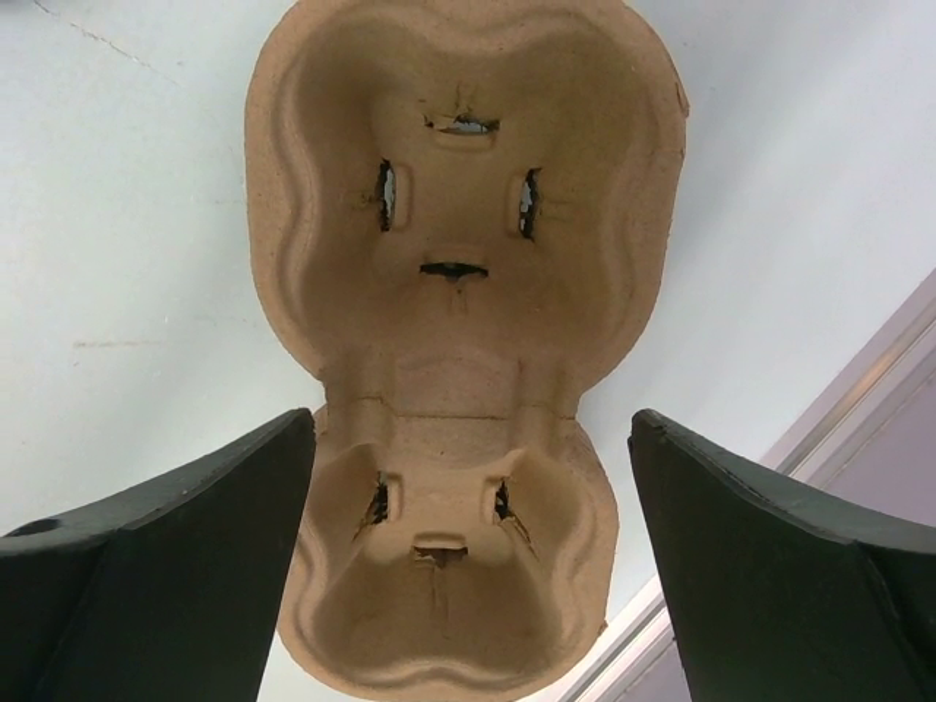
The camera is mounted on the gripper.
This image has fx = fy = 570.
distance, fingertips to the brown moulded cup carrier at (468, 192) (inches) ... 2.8
